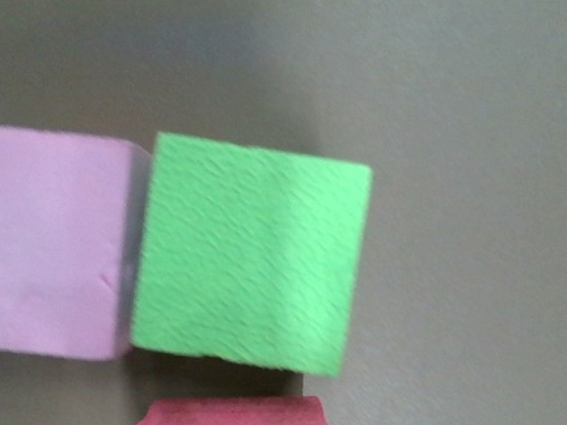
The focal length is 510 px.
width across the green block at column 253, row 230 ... 6.1 cm
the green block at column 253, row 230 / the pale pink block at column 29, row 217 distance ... 6.3 cm
